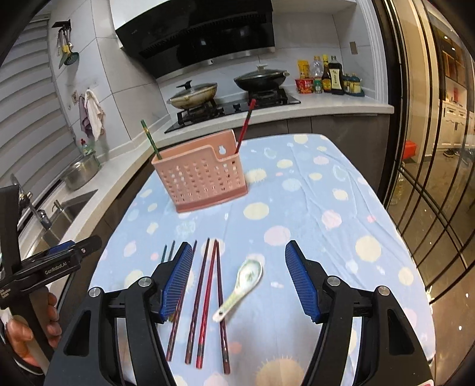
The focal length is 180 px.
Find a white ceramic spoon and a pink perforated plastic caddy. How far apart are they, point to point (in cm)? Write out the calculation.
White ceramic spoon: pixel (242, 284), depth: about 26.6 cm
Pink perforated plastic caddy: pixel (200, 183), depth: about 39.9 cm
Difference across the image: about 19.0 cm
Depth difference = 39.9 - 26.6 = 13.3 cm
Total distance = sqrt(difference across the image^2 + depth difference^2) = sqrt(19.0^2 + 13.3^2) = 23.2 cm
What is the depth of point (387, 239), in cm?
25.0
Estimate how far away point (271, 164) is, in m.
0.52
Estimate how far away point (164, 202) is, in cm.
49.3
